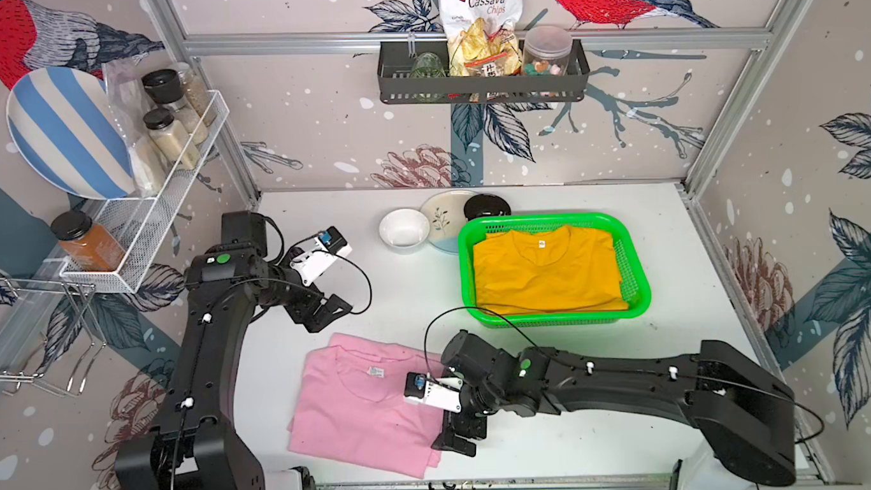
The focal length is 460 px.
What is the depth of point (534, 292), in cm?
98.4
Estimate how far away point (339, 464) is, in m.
0.806
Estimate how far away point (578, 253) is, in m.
1.033
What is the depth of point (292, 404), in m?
0.869
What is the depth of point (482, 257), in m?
1.039
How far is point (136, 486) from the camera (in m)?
0.398
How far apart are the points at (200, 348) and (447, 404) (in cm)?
37.6
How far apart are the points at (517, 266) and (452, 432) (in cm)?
41.8
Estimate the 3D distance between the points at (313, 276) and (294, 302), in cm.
4.8
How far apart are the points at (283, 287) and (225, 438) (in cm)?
28.8
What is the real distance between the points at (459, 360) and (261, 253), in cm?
32.0
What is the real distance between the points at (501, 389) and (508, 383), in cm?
1.3
